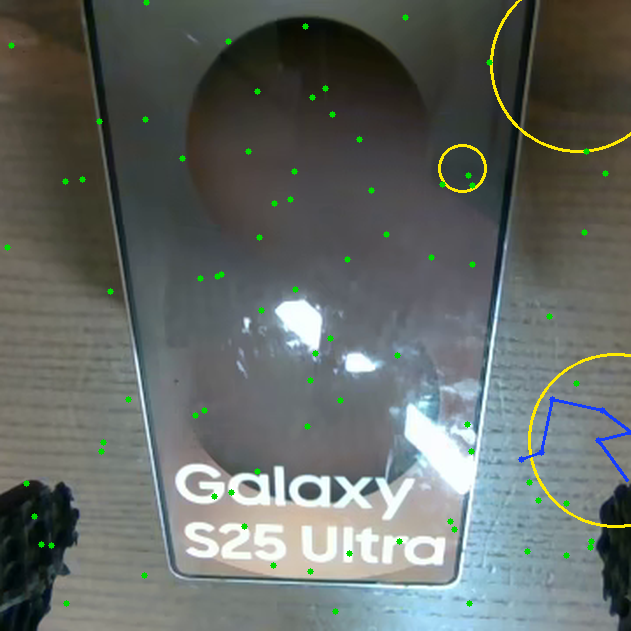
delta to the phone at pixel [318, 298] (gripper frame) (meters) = left: 0.00, up: 0.02, forward: 0.04
